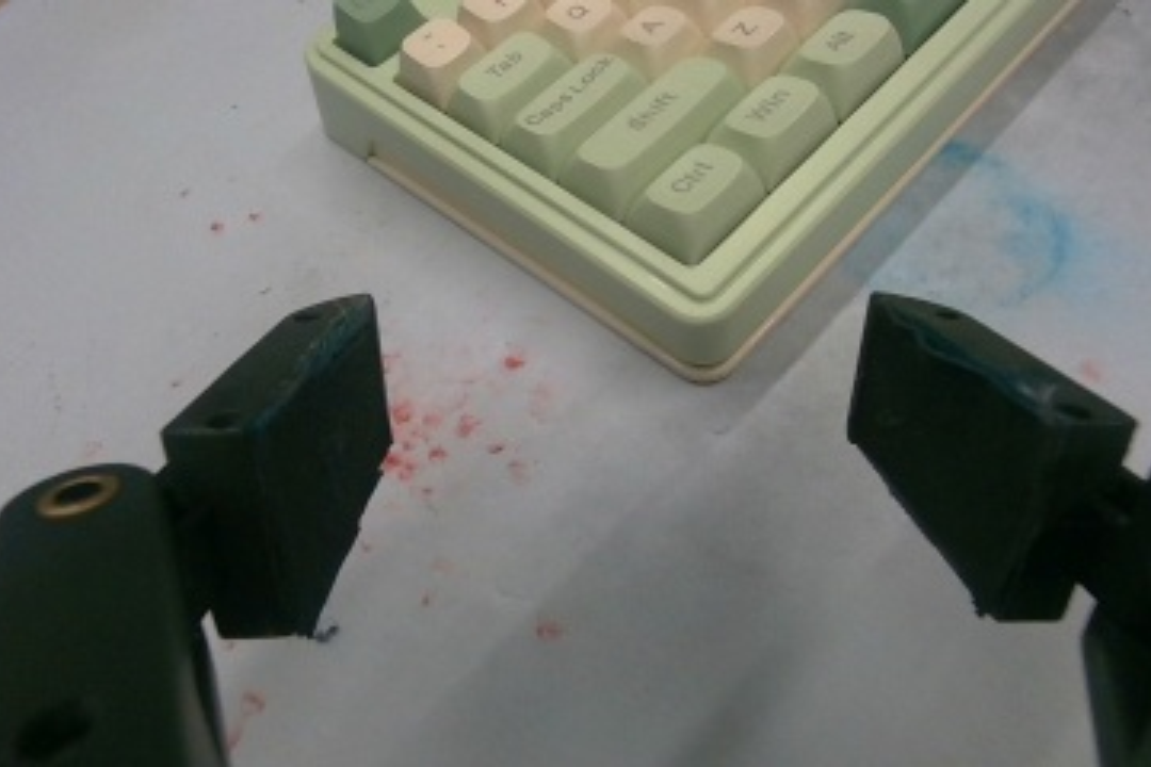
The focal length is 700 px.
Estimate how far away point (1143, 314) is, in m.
0.130
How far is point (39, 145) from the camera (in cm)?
24.3
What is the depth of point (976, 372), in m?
0.081
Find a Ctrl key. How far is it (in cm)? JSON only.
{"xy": [701, 199], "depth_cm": 12.8}
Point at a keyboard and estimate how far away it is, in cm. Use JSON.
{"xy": [666, 148], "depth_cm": 13.8}
